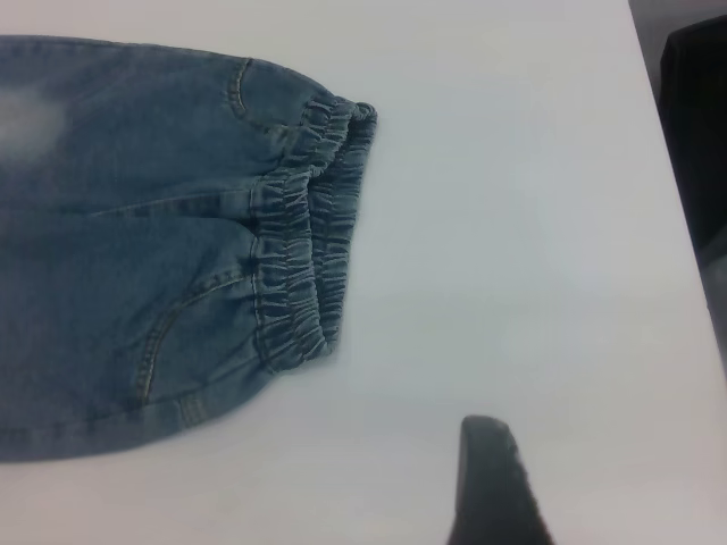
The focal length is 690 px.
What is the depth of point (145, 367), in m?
0.452
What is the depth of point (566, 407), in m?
0.438
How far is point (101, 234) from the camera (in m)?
0.512
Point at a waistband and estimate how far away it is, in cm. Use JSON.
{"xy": [301, 244], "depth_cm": 49.8}
